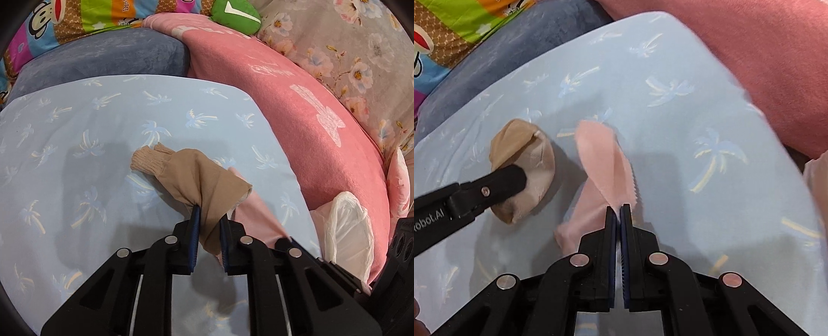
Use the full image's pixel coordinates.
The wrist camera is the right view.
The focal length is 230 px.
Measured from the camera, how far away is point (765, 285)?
0.333 feet

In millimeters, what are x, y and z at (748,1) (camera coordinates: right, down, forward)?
(157, -200, 198)

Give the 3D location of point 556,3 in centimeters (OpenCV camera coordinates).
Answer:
(-19.4, -49.7, 56.2)

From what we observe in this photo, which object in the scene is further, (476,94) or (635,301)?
(476,94)

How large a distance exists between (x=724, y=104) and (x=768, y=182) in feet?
0.251

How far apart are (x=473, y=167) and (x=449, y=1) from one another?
30.07 inches

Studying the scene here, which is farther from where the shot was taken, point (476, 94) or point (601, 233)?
point (476, 94)

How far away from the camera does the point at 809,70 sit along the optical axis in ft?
0.624

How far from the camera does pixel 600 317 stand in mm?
126

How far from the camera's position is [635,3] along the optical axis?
0.386 m

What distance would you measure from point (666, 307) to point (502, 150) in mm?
134

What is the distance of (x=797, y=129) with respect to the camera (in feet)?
0.842

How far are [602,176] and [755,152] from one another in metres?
0.107

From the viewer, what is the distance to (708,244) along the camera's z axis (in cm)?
12.8

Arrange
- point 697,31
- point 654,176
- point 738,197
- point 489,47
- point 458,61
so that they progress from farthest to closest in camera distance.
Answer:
point 458,61, point 489,47, point 697,31, point 654,176, point 738,197

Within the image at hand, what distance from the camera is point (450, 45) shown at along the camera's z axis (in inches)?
24.37

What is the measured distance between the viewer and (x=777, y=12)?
0.580 ft

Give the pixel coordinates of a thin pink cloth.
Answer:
(601, 152)
